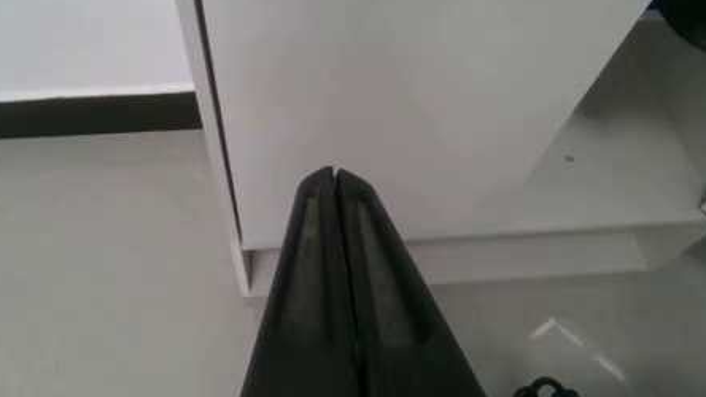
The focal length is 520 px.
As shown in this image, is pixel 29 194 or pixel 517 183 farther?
pixel 29 194

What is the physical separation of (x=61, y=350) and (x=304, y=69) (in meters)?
0.40

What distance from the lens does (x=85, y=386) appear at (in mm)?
477

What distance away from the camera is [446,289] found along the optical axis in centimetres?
59.0

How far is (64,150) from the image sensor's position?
61.1 cm

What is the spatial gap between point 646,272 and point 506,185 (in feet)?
1.00

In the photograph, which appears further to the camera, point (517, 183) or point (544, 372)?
point (544, 372)

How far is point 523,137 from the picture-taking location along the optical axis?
38.6 centimetres

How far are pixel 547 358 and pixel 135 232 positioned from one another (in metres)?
0.46

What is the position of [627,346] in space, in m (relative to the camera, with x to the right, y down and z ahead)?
(0.285, 0.157, 0.582)

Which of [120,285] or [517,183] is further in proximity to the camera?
[120,285]

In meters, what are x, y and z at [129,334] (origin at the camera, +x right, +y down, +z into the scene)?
(-0.231, 0.140, 0.510)

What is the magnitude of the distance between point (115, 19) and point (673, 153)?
569mm

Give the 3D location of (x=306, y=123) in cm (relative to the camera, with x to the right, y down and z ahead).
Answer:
(-3.2, -4.9, 34.1)

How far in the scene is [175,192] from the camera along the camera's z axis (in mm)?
602

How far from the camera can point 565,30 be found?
312mm

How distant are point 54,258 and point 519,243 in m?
0.51

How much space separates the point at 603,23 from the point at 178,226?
45.2 centimetres

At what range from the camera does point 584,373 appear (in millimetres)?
560

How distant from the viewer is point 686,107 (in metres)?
0.54

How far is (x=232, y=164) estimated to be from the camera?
36.2 centimetres
